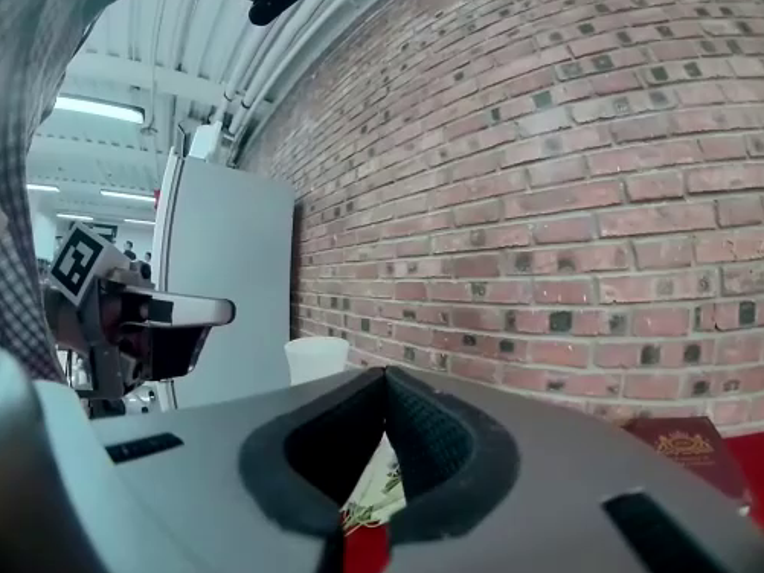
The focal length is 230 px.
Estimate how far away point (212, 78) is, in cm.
151.1
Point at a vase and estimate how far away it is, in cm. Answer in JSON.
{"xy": [317, 358], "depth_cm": 23.9}
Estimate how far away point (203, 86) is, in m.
1.48
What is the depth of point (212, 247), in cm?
73.7
